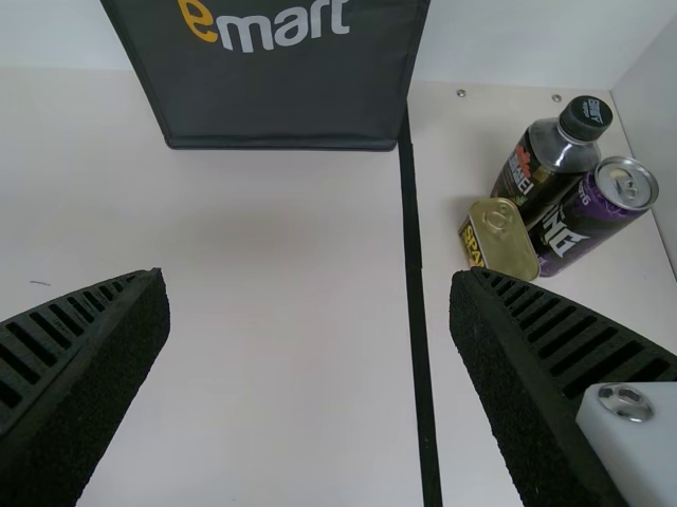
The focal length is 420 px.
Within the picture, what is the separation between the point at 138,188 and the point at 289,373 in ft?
0.943

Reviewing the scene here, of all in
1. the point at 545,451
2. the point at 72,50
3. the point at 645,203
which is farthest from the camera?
the point at 72,50

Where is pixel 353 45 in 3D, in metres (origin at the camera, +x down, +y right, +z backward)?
(-0.195, 0.014, -0.389)

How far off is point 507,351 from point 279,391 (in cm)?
36.2

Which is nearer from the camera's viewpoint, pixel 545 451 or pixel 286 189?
pixel 545 451

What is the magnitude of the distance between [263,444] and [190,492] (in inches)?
2.91

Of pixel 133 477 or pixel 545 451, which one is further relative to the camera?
pixel 133 477

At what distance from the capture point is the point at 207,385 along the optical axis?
1.335ft

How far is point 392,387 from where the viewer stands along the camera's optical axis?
0.415 m

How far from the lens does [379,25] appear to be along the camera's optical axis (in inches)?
14.66

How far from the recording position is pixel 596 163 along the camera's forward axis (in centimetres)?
39.7

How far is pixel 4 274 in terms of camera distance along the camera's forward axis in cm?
44.4

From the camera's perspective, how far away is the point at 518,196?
0.447 metres

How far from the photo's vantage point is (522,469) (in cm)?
7.1

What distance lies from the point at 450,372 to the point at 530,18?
0.437 meters

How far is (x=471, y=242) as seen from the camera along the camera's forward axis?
46.1 cm

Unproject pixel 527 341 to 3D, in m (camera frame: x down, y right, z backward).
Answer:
(0.017, 0.036, -0.078)

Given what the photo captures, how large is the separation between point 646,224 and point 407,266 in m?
0.314

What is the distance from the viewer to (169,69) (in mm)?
408

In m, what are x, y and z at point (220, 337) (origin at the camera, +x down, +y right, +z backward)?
(0.087, -0.122, -0.427)

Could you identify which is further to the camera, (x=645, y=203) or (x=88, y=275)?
(x=88, y=275)

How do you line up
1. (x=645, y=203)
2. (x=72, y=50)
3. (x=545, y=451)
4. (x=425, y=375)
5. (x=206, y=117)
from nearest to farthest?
(x=545, y=451)
(x=645, y=203)
(x=425, y=375)
(x=206, y=117)
(x=72, y=50)

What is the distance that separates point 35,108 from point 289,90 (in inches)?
14.26
